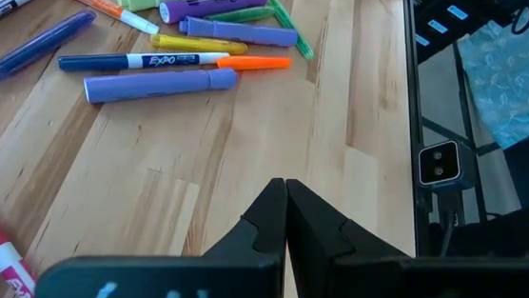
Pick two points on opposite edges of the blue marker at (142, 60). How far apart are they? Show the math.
True size ~ 12.4 cm
Edge pixels: (59, 63), (219, 58)
Size in the image = sqrt((219 - 59)**2 + (63 - 58)**2) = 160 px
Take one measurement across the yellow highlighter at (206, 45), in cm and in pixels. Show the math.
True size ~ 8.9 cm
Edge pixels: (150, 40), (248, 49)
Size in the image = sqrt((248 - 150)**2 + (49 - 40)**2) = 98 px
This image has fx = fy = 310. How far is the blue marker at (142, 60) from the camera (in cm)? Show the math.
Distance = focal length * true size / size in the image = 310 * 12.4 / 160 = 24.0 cm
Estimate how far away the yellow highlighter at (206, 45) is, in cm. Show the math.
Distance = focal length * true size / size in the image = 310 * 8.9 / 98 = 28.2 cm
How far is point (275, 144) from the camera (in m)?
0.281
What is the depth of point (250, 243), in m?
0.062
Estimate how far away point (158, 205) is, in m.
0.219
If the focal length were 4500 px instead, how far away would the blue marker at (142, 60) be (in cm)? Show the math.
Distance = focal length * true size / size in the image = 4500 * 12.4 / 160 = 348.8 cm
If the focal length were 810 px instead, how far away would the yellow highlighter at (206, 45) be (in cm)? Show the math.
Distance = focal length * true size / size in the image = 810 * 8.9 / 98 = 73.6 cm
